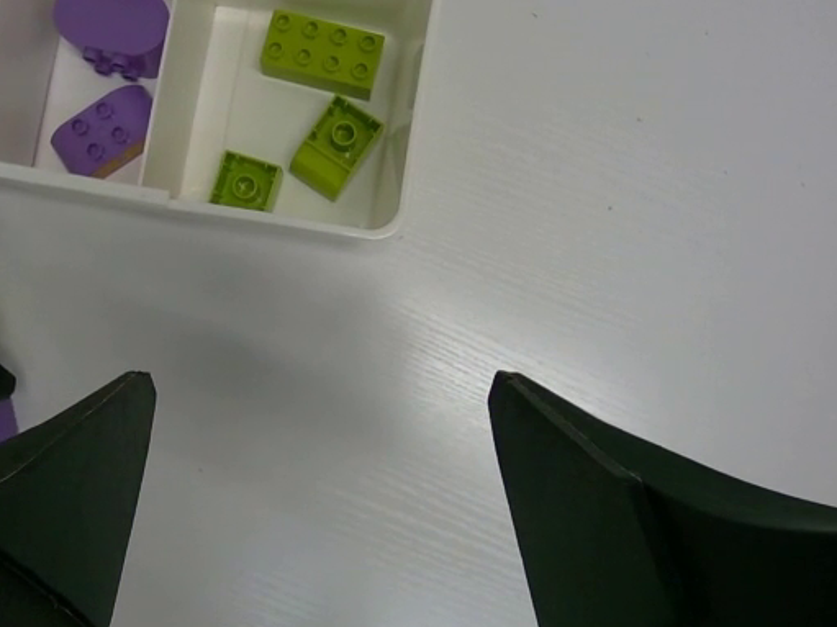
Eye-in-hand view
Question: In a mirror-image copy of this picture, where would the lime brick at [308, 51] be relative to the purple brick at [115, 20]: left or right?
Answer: Left.

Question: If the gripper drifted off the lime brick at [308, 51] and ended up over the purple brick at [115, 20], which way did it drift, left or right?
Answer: Left.

